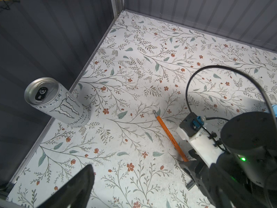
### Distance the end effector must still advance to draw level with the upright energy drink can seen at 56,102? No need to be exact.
5 in

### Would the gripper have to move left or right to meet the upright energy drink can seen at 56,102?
Left

